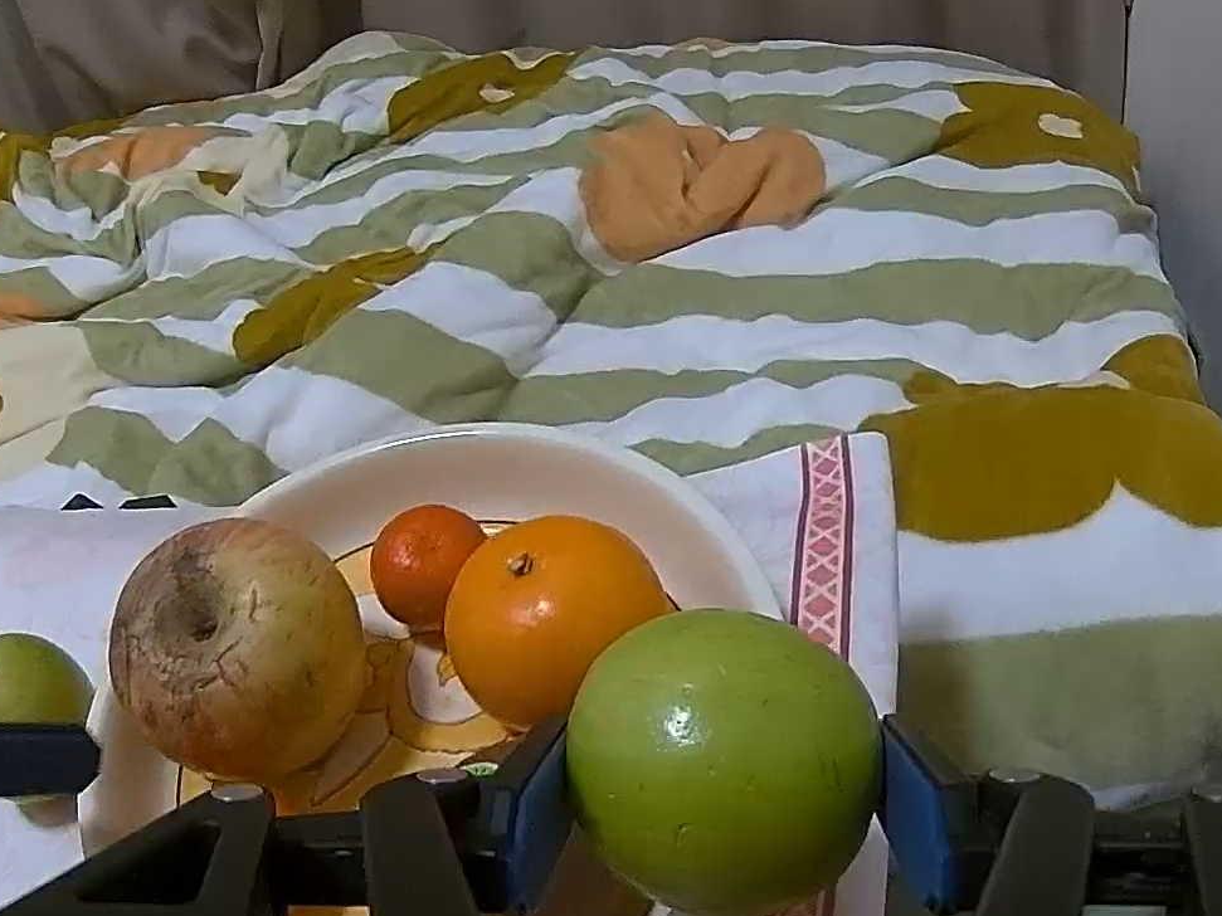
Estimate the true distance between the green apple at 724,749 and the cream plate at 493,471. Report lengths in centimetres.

About 20 cm.

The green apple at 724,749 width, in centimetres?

Around 4 cm across.

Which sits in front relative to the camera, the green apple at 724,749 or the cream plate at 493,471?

The green apple is the nearer one.

